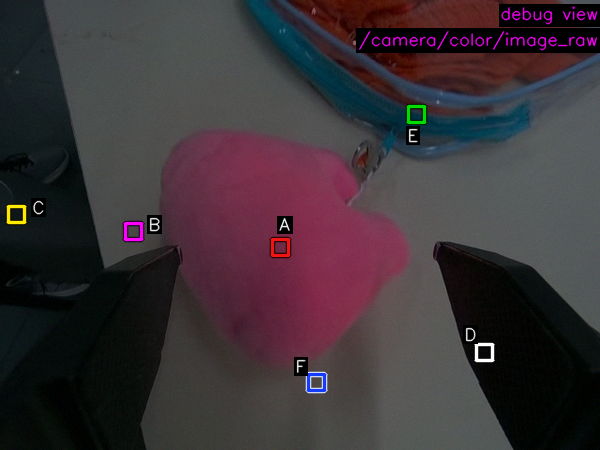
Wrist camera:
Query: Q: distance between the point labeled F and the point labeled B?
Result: Around 107mm
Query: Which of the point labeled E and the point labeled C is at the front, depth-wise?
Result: The point labeled E
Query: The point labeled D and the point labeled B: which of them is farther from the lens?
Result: The point labeled B
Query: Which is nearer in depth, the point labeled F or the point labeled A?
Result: The point labeled A
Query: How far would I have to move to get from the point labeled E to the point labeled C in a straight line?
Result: Around 384mm
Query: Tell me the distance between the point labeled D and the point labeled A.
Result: Around 58mm
